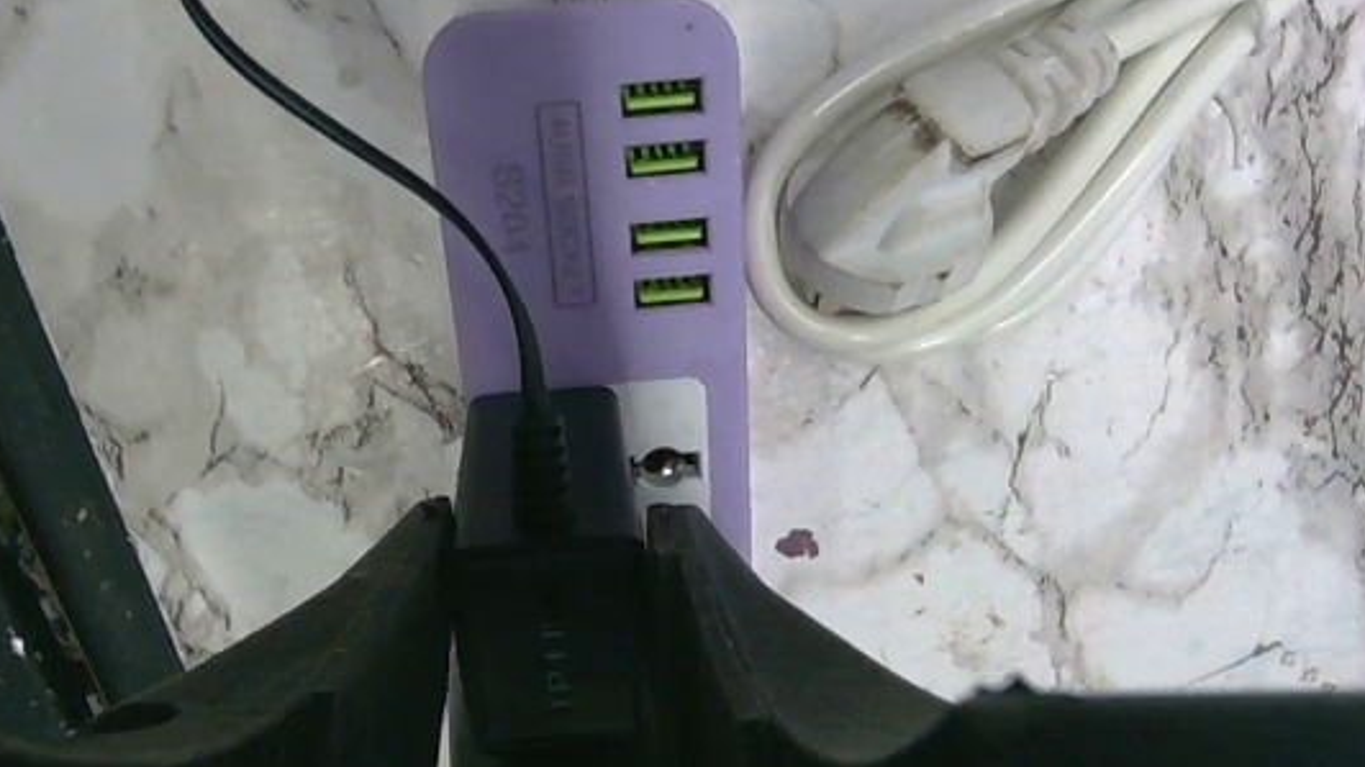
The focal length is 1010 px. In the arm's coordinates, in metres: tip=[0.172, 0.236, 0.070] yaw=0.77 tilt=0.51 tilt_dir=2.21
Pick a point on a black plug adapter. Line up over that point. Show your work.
Black plug adapter: pixel (545, 609)
Spot straight below the gripper: (561, 523)
Gap right in the picture ≈ -0.003 m
Gap up in the picture ≈ -0.004 m
Picture right, in the arm's axes = (cos(yaw), sin(yaw)) = (cos(0.77), sin(0.77)) = (0.718, 0.696)
Picture up, in the arm's axes = (-sin(yaw), cos(yaw)) = (-0.696, 0.718)
Move = gap right × picture right + gap up × picture up = -0.003 × (0.718, 0.696) + (-0.004) × (-0.696, 0.718) = (0.001, -0.005) m
New position = tip + move = (0.172, 0.236) + (0.001, -0.005) = (0.173, 0.231) m
Length of the move = √(0.001² + (-0.005)²) = 0.005 m
Lined up already (within 0.02 m)? 0.005 < 0.02, so yes
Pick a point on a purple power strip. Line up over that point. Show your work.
Purple power strip: pixel (537, 91)
Spot straight below the gripper: (561, 523)
Gap right in the picture ≈ -0.001 m
Gap up in the picture ≈ 0.059 m
Picture right, in the arm's axes = (cos(yaw), sin(yaw)) = (cos(0.77), sin(0.77)) = (0.718, 0.696)
Picture up, in the arm's axes = (-sin(yaw), cos(yaw)) = (-0.696, 0.718)
Move = gap right × picture right + gap up × picture up = -0.001 × (0.718, 0.696) + 0.059 × (-0.696, 0.718) = (-0.042, 0.042) m
New position = tip + move = (0.172, 0.236) + (-0.042, 0.042) = (0.130, 0.278) m
Length of the move = √((-0.042)² + 0.042²) = 0.059 m
Lined up already (within 0.02 m)? 0.059 ≥ 0.02, so no
